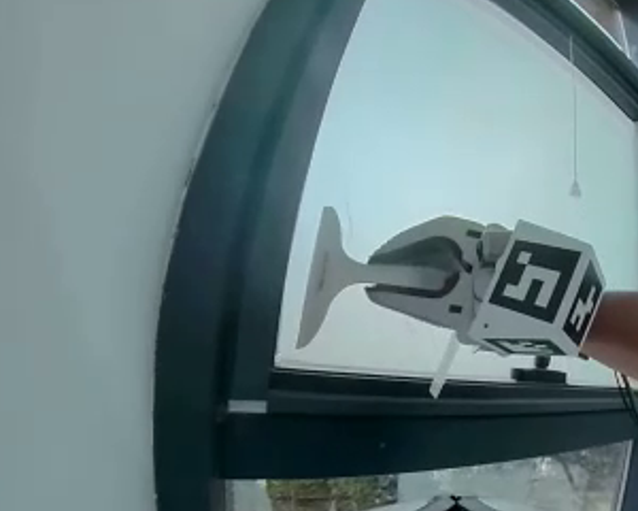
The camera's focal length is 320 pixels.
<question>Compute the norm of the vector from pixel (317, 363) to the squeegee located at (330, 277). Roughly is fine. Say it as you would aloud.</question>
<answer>one hundred twelve millimetres</answer>
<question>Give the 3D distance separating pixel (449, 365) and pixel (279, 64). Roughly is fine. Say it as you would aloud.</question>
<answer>four hundred millimetres</answer>
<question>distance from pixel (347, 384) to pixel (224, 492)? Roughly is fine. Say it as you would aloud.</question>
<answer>one hundred sixty-seven millimetres</answer>
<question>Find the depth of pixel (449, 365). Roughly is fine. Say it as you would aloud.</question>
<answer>three hundred ninety-two millimetres</answer>
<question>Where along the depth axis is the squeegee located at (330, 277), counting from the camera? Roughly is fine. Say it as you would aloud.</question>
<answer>three hundred thirty-seven millimetres</answer>
